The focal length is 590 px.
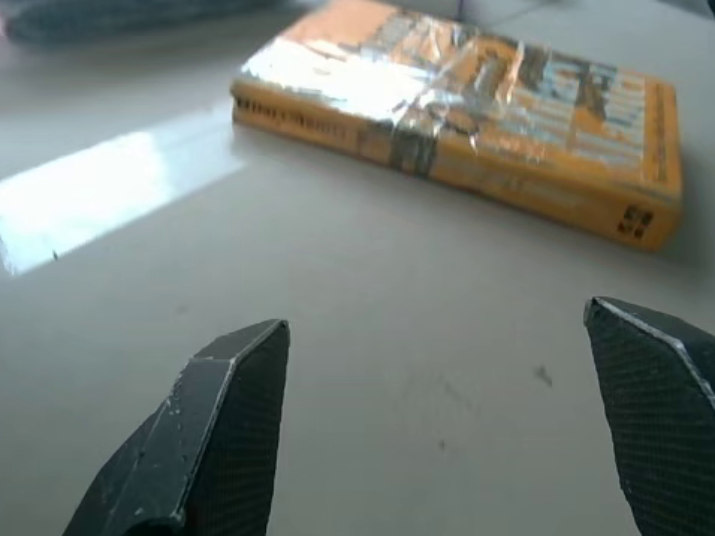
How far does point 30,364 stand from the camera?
181 mm

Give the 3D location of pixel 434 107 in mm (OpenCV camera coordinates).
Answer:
(40, -82, 305)

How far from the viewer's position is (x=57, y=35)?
349 mm

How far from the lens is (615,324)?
0.09 m

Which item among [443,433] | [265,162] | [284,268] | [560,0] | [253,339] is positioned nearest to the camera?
[253,339]

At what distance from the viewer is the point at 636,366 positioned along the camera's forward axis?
3.25 inches

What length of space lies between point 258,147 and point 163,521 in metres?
0.26

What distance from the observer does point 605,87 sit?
35.9 cm

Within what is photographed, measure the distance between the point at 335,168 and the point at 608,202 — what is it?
0.13 metres

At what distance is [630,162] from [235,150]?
195mm

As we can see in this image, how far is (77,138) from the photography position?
0.29 metres

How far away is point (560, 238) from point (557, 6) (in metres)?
0.40

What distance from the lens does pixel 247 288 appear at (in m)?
0.22

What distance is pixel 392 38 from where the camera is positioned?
37.2 centimetres

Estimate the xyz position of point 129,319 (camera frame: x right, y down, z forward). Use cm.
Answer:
(-7.7, 1.8, 20.1)

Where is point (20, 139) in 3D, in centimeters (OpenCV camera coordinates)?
(-15.4, -5.8, 27.9)

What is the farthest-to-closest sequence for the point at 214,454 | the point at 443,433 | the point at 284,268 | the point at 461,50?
the point at 461,50, the point at 284,268, the point at 443,433, the point at 214,454

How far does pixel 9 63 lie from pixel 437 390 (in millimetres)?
295

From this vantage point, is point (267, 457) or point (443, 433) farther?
point (443, 433)

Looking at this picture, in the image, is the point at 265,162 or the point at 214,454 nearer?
the point at 214,454

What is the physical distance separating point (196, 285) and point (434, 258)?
0.318ft

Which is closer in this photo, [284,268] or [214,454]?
[214,454]

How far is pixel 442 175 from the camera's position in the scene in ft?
0.96
